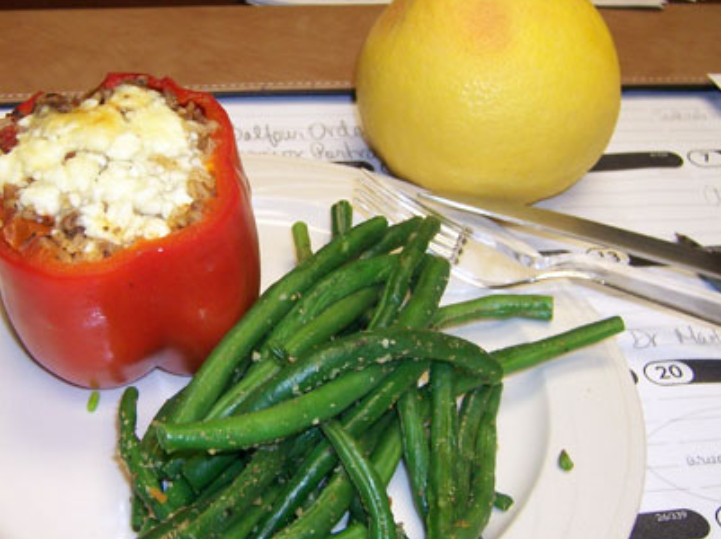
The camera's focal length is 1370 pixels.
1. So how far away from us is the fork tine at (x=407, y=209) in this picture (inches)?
Close to 19.9 inches.
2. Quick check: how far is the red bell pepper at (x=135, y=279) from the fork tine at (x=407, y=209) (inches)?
Around 4.9 inches, point to point.
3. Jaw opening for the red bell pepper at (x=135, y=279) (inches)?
Around 3.3 inches, I'd say.
